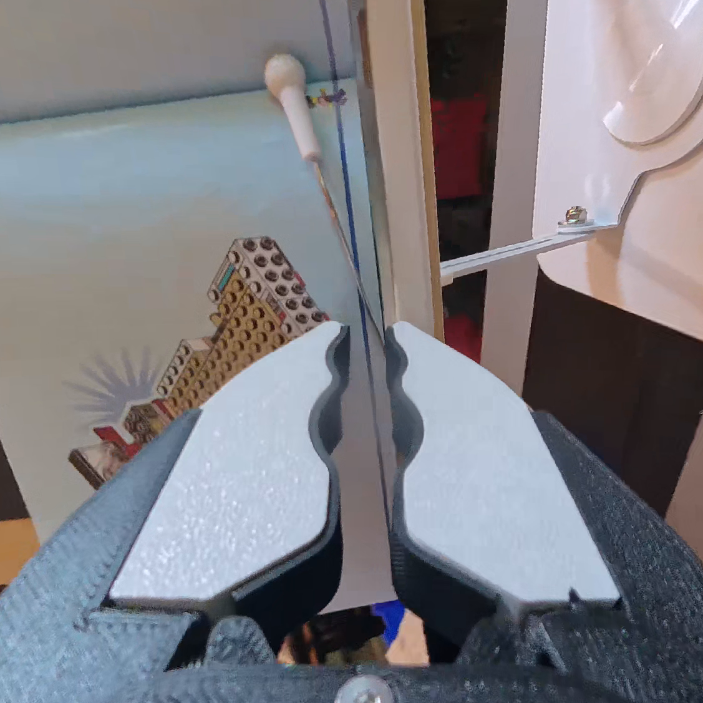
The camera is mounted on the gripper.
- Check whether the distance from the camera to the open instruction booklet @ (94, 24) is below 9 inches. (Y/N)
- Y
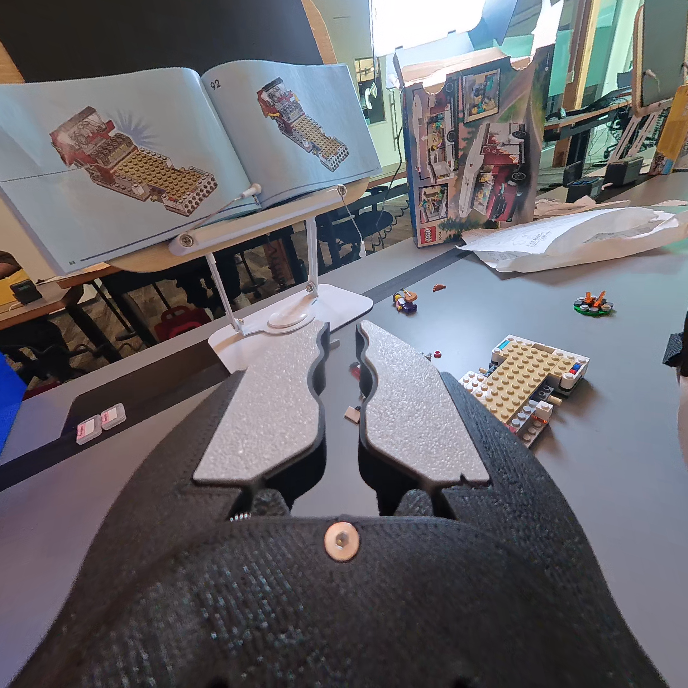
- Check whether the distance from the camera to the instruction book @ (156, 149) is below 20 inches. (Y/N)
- Y
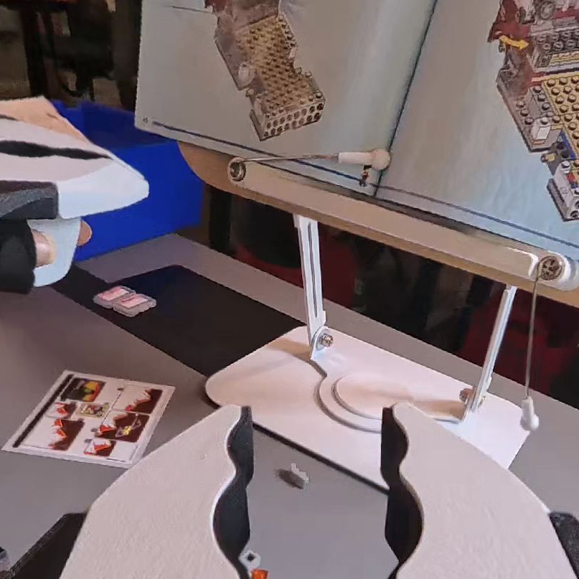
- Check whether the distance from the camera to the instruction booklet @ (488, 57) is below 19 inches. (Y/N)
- Y
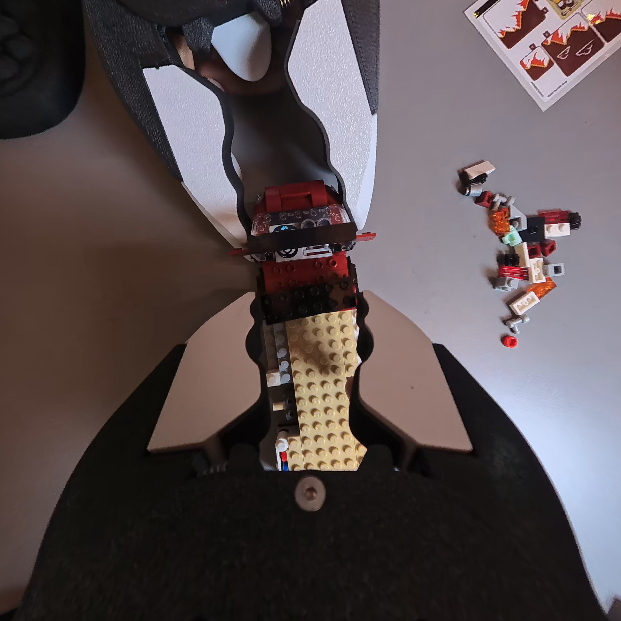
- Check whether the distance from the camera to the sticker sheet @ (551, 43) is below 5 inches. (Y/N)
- N
